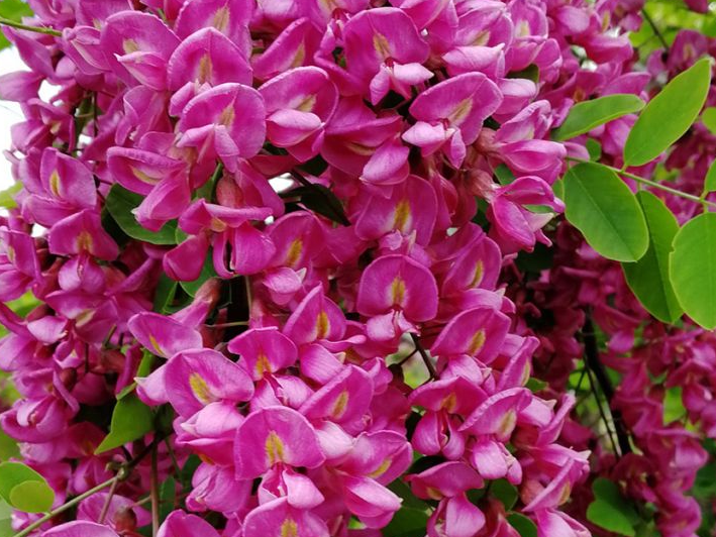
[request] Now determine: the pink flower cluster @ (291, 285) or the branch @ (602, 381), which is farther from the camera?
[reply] The branch.
